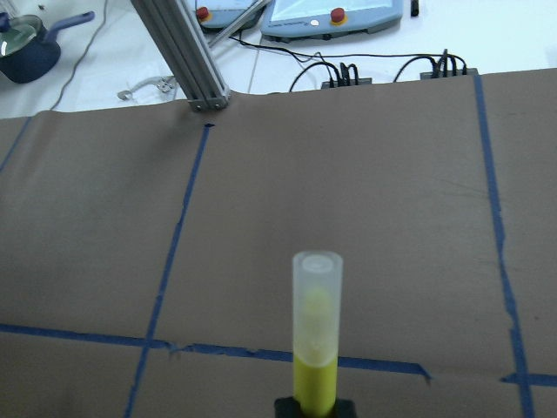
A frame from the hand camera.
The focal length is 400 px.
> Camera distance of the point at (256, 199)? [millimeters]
560 mm
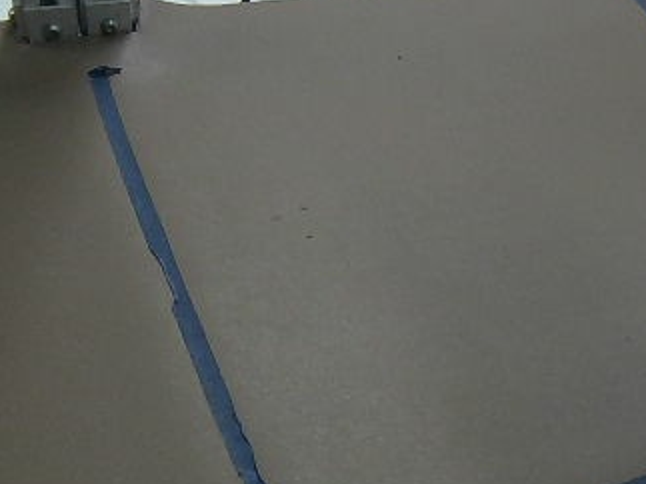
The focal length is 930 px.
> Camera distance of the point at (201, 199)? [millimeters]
500 mm
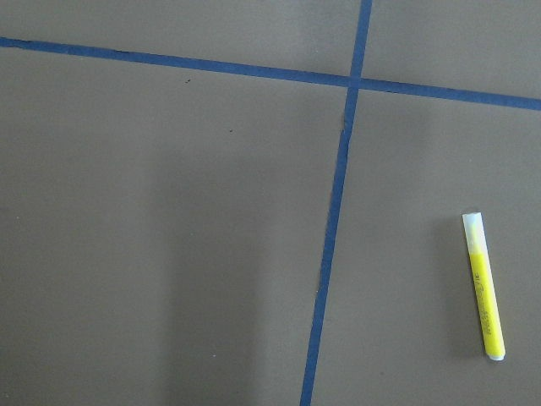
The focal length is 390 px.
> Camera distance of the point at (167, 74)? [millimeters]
384 mm
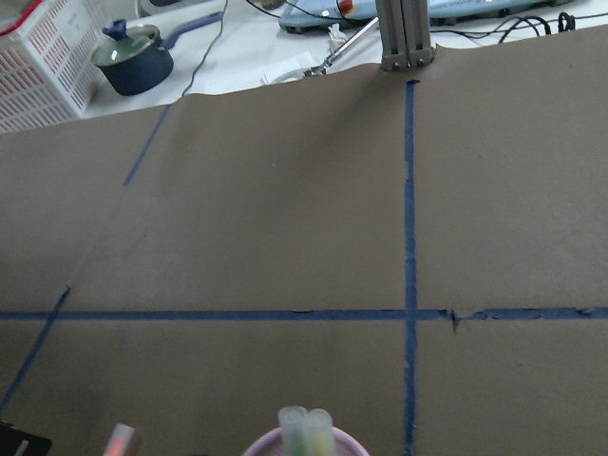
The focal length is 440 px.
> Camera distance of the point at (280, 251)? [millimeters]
468 mm
